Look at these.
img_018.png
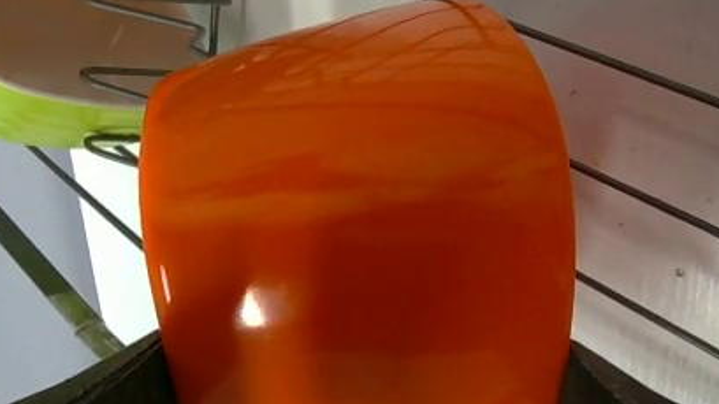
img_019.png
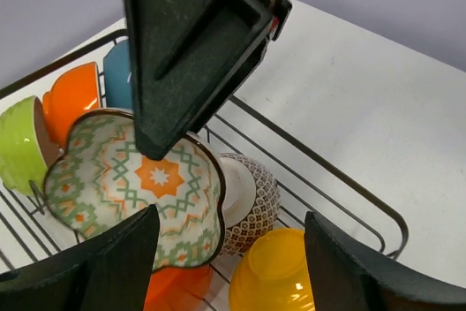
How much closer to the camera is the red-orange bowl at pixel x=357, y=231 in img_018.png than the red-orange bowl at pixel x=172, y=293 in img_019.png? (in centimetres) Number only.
17.0
